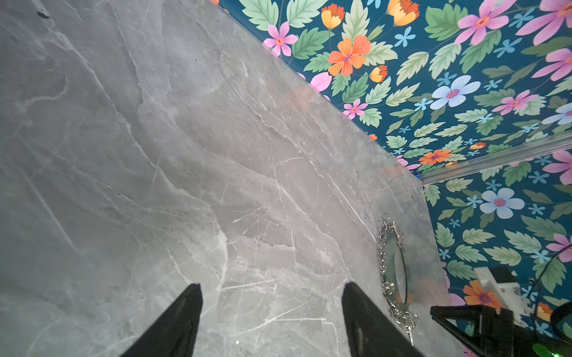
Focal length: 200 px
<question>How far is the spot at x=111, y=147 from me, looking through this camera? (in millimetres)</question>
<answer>approx. 168 mm</answer>
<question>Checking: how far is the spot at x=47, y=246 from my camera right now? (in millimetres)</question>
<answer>approx. 131 mm</answer>
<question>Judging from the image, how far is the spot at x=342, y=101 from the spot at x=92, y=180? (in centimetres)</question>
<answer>approx. 48.8 cm</answer>
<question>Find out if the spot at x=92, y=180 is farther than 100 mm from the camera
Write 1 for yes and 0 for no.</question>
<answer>1</answer>
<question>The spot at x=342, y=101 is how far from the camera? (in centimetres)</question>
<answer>approx. 48.7 cm</answer>
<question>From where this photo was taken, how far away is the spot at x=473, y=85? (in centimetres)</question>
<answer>approx. 43.2 cm</answer>
